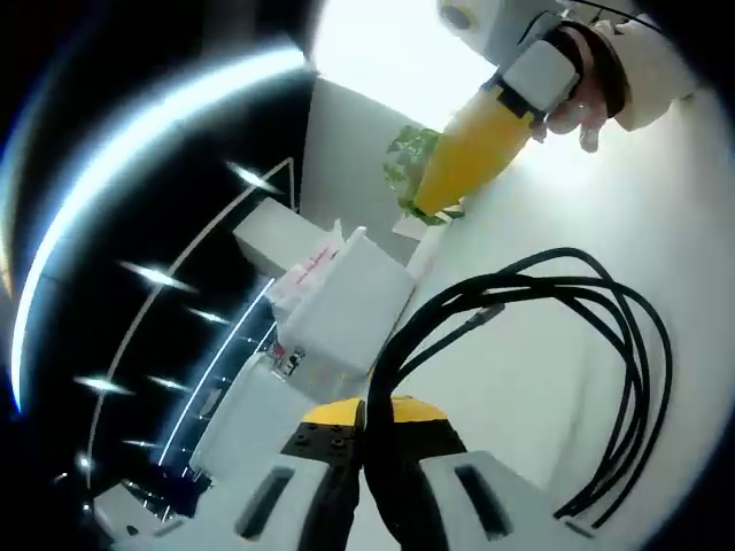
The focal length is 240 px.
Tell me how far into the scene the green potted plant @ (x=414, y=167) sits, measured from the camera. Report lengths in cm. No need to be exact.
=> 69 centimeters
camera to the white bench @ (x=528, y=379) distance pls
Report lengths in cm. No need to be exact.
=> 15 centimeters
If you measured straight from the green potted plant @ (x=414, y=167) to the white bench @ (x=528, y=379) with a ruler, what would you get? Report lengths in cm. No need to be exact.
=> 69 centimeters
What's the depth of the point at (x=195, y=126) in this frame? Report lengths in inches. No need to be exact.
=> 58 inches
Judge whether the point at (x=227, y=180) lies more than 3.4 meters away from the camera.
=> no
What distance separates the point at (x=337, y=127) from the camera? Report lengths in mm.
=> 2440 millimeters
